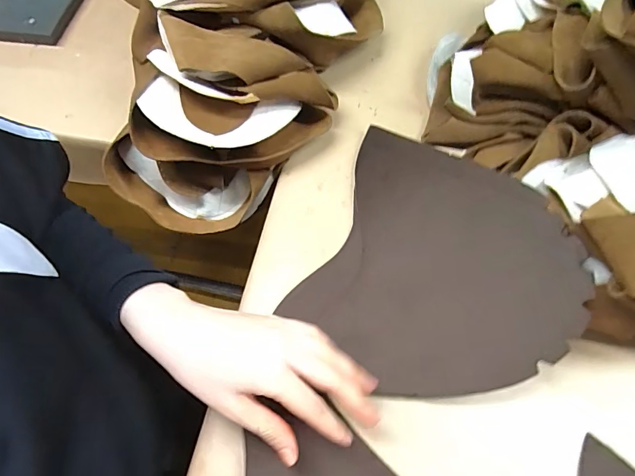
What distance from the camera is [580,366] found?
0.36 metres

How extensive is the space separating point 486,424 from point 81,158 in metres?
0.58

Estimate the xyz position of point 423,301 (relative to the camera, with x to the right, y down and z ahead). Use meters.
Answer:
(0.090, 0.054, 0.364)

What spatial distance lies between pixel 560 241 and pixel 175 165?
1.248 feet

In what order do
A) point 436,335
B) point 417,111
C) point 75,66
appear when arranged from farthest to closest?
1. point 75,66
2. point 417,111
3. point 436,335

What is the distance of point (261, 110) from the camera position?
1.446 ft

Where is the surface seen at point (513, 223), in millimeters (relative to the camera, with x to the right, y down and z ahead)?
(161, -12, 357)

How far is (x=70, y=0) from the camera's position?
2.023 ft

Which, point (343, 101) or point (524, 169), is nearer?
point (524, 169)

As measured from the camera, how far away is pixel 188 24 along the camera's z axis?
1.399ft

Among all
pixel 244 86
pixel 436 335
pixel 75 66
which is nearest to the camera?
pixel 436 335

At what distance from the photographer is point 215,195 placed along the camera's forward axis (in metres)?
0.49

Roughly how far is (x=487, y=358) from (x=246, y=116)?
0.32 m

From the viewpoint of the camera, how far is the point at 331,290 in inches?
15.55

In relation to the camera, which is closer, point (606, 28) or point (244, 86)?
point (606, 28)

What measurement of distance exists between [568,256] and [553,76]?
17.0 cm

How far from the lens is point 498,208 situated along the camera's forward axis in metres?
0.37

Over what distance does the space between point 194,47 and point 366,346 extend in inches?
13.18

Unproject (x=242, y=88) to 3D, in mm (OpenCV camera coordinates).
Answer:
(-76, -151, 421)

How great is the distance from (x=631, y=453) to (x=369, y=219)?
0.905ft

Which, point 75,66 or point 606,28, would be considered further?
point 75,66

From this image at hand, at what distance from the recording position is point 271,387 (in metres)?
0.27

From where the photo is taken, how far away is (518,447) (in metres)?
0.34
